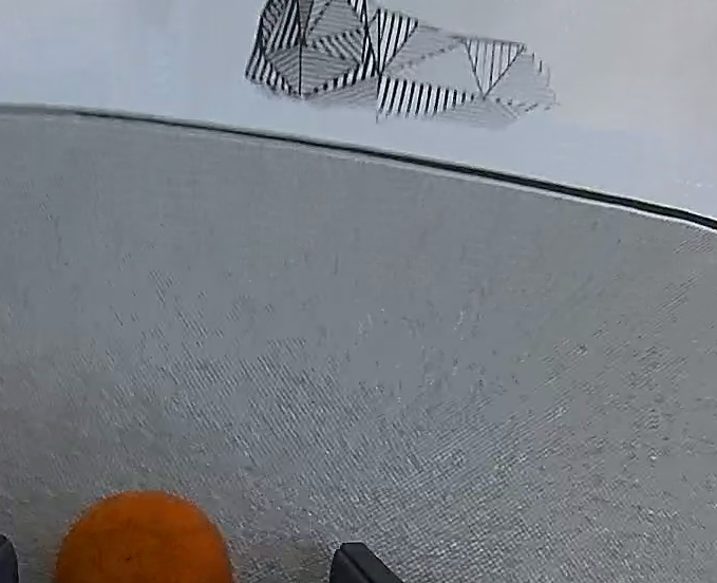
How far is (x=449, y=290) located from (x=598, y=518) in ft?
0.274

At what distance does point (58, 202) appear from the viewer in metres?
0.261

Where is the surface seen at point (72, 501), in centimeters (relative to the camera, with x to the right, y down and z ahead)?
(-7.0, 5.2, 18.3)

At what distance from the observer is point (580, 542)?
18.7 cm

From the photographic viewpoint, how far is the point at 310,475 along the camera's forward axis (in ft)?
0.641

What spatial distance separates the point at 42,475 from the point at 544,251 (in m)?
0.169

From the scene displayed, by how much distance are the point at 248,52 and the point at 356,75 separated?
1.86 inches

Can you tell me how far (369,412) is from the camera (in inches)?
8.27

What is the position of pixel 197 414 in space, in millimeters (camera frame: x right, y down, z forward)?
(-42, 33, 205)

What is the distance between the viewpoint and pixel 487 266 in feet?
0.824

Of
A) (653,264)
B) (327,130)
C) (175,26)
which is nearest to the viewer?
(653,264)

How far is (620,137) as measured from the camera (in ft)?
0.987

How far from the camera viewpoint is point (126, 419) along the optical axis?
7.95 inches

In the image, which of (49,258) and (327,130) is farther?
(327,130)

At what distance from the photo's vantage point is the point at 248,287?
23.8cm

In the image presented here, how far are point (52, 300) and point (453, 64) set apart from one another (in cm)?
18.7

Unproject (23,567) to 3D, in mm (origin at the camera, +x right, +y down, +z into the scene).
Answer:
(-78, 66, 169)

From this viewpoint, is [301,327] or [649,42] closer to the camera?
[301,327]

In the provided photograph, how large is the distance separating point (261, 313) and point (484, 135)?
0.392 ft

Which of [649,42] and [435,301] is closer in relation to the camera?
[435,301]

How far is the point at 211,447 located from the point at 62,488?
0.130 feet

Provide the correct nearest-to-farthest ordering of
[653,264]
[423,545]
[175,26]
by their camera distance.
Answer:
1. [423,545]
2. [653,264]
3. [175,26]

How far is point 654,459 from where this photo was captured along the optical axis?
205 mm
